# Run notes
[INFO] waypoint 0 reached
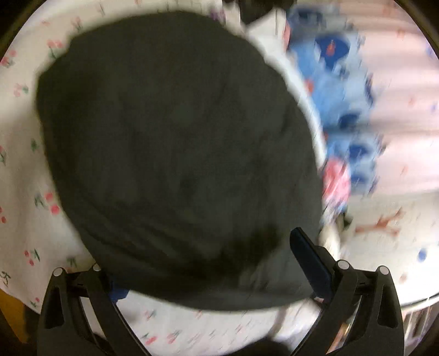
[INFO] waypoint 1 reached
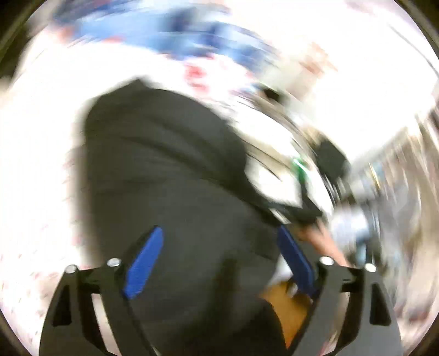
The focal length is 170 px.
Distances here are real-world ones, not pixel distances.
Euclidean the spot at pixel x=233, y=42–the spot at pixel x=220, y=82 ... 0.513 m
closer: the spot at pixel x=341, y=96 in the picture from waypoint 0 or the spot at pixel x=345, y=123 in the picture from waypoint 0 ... The spot at pixel x=341, y=96 in the picture from waypoint 0
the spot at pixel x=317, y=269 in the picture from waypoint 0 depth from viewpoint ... 0.066 m
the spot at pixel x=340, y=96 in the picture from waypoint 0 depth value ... 0.747 m
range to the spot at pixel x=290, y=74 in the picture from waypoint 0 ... 0.642 m
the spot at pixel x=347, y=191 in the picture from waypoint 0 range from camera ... 0.983 m
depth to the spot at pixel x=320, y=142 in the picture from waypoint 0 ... 0.869 m
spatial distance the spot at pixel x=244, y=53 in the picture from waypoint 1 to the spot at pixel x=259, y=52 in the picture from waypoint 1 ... 0.171 m
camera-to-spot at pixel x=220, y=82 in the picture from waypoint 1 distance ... 0.782 m
